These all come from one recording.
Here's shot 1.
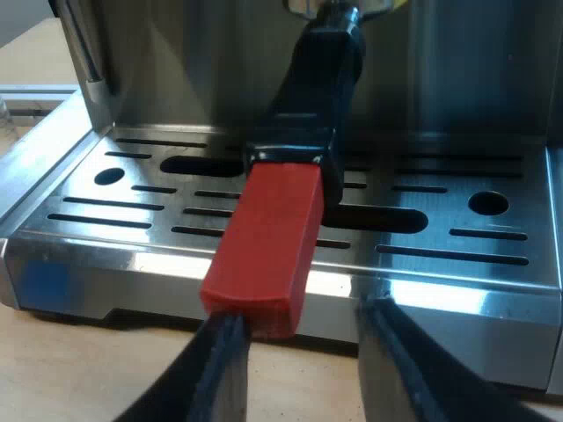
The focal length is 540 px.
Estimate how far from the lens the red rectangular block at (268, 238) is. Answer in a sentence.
The camera depth at the red rectangular block at (268, 238) is 13 cm.
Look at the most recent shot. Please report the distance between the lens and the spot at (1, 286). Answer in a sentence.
Along the camera's viewing axis, the spot at (1, 286) is 31 cm out.
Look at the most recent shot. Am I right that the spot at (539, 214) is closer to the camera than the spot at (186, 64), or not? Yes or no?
Yes.
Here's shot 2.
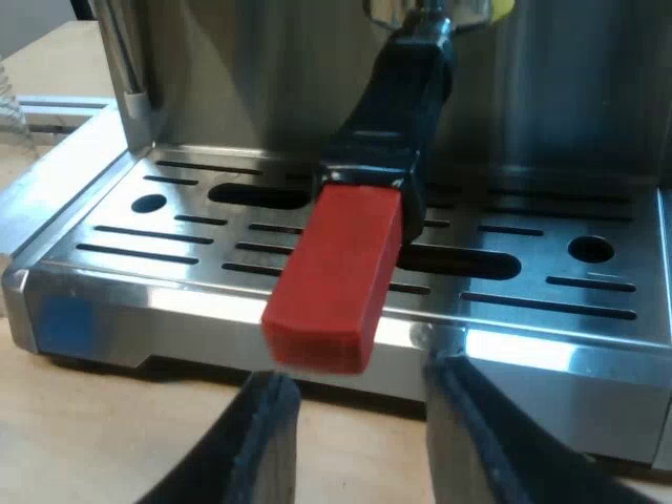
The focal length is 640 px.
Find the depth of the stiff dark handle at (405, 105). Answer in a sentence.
The camera sees the stiff dark handle at (405, 105) at a depth of 18 cm.
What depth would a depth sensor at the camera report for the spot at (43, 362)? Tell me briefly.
The spot at (43, 362) sits 34 cm from the camera.
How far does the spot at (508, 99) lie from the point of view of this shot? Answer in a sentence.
The range from the camera to the spot at (508, 99) is 31 cm.
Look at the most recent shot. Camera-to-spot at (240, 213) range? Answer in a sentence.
The z-distance from the camera to the spot at (240, 213) is 33 cm.
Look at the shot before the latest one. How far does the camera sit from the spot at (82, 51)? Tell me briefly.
The spot at (82, 51) sits 34 cm from the camera.
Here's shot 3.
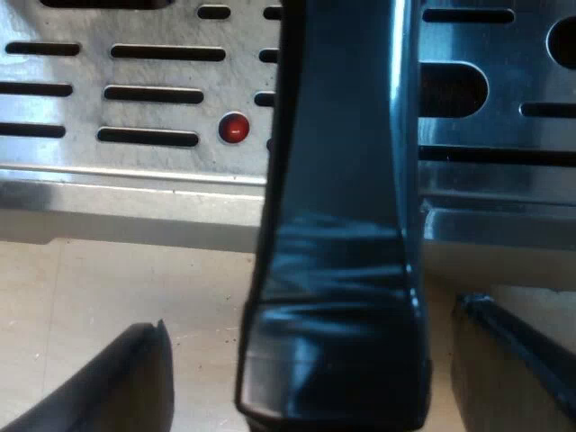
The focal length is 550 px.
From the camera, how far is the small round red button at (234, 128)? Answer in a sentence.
The small round red button at (234, 128) is at a depth of 19 cm.
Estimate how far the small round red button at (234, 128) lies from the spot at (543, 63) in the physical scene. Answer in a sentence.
The real-world distance between the spot at (543, 63) and the small round red button at (234, 128) is approximately 10 cm.
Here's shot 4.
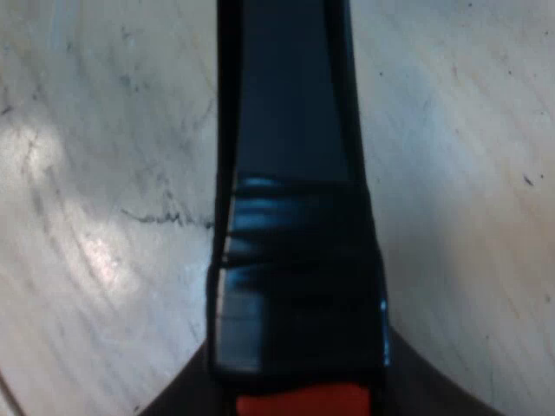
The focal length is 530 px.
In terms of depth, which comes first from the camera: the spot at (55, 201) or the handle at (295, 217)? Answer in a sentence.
The spot at (55, 201) and the handle at (295, 217) differ in depth, and the closer of them is the handle at (295, 217).
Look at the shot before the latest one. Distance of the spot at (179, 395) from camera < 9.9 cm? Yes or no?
No.
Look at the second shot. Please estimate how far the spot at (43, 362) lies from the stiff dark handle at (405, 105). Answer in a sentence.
The distance from the spot at (43, 362) to the stiff dark handle at (405, 105) is 26 cm.
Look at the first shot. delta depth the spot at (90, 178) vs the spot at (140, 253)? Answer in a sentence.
The camera's distance to the spot at (90, 178) is greater than its distance to the spot at (140, 253) by 6 cm.
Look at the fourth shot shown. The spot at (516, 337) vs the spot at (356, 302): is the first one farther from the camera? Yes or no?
Yes.
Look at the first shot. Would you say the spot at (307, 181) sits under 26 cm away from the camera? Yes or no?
Yes.
